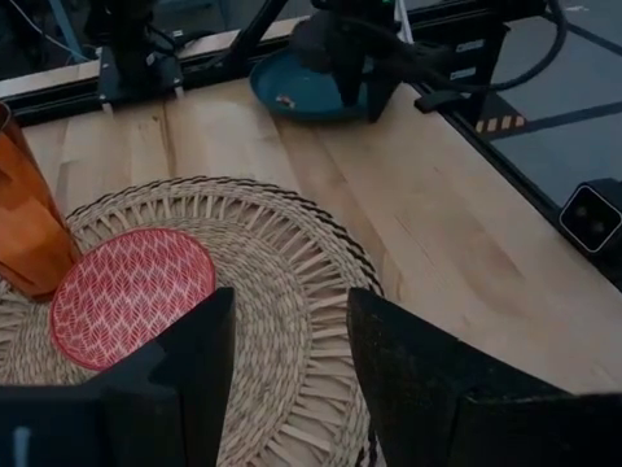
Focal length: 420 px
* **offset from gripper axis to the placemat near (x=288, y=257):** Right 1 centimetre, down 9 centimetres.
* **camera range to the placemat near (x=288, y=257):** 38 centimetres.
